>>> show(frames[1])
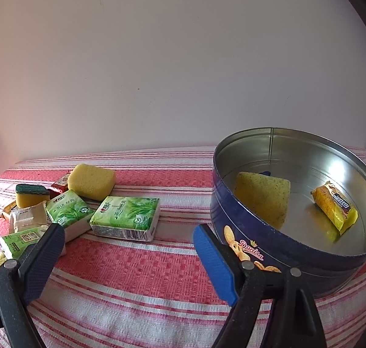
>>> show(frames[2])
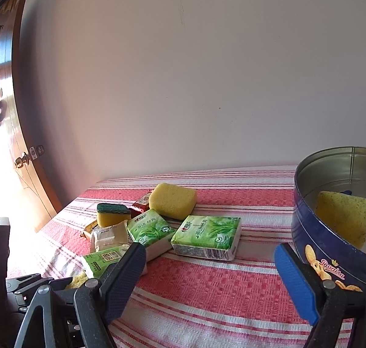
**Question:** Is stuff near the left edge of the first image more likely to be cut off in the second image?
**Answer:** no

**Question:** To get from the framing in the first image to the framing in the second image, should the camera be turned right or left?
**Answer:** left

